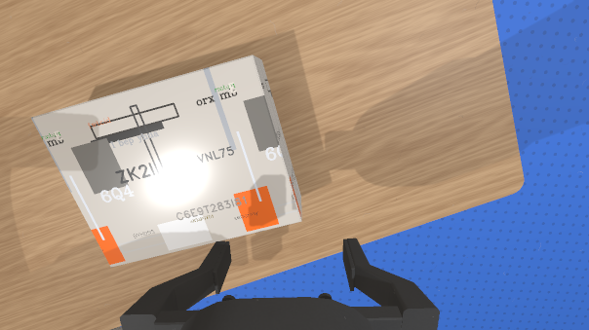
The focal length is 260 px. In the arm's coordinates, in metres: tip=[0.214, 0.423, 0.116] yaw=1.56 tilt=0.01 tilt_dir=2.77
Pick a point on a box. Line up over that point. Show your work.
Box: pixel (176, 162)
Going straight down, the gripper lands at: (290, 200)
Gap right in the image ≈ -0.069 m
Gap up in the image ≈ 0.047 m
Image right, in the arm's axes = (cos(yaw), sin(yaw)) = (cos(1.56), sin(1.56)) = (0.011, 1.000)
Image up, in the arm's axes = (-sin(yaw), cos(yaw)) = (-1.000, 0.011)
Move = gap right * image right + gap up * image up = -0.069 * (0.011, 1.000) + 0.047 * (-1.000, 0.011) = (-0.048, -0.068) m
New position = tip + move = (0.214, 0.423) + (-0.048, -0.068) = (0.166, 0.355) m
Length of the move = sqrt((-0.048)^2 + (-0.068)^2) = 0.083 m
Lined up already (within 0.02 m)? 0.083 >= 0.02, so no
